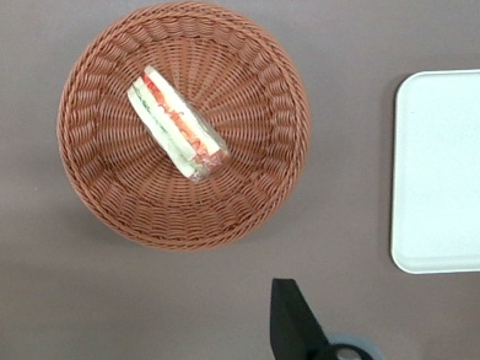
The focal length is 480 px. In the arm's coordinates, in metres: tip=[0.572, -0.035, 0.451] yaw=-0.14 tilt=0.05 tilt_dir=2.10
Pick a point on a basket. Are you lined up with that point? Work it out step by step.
Basket: at (220, 59)
Where the gripper would land: (166, 139)
Error right in the picture ≈ 0.064 m
Error up in the picture ≈ 0.086 m
Picture right, in the arm's axes = (cos(yaw), sin(yaw)) = (cos(-0.14), sin(-0.14)) = (0.990, -0.140)
Picture up, in the arm's axes = (-sin(yaw), cos(yaw)) = (0.140, 0.990)
Move = error right * picture right + error up * picture up = 0.064 * (0.990, -0.140) + 0.086 * (0.140, 0.990) = (0.075, 0.076) m
New position = tip + move = (0.572, -0.035) + (0.075, 0.076) = (0.647, 0.041) m
Distance to move = sqrt(0.075^2 + 0.076^2) = 0.107 m
Lined up (within 0.02 m)? 0.107 >= 0.02, so no
